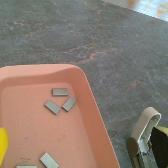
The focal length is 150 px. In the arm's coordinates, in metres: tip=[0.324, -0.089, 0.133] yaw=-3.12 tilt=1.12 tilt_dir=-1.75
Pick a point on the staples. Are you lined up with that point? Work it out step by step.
Staples: at (52, 107)
Going straight down, the gripper lands at: (45, 158)
Gap right in the picture ≈ 0.002 m
Gap up in the picture ≈ 0.071 m
Picture right, in the arm's axes = (cos(yaw), sin(yaw)) = (cos(-3.12), sin(-3.12)) = (-1.000, -0.022)
Picture up, in the arm's axes = (-sin(yaw), cos(yaw)) = (0.022, -1.000)
Move = gap right × picture right + gap up × picture up = 0.002 × (-1.000, -0.022) + 0.071 × (0.022, -1.000) = (0.000, -0.071) m
Goal = tip + move = (0.324, -0.089) + (0.000, -0.071) = (0.324, -0.160) m
Distance to move = √(0.000² + (-0.071)²) = 0.071 m
Lined up (within 0.02 m)? 0.071 ≥ 0.02, so no
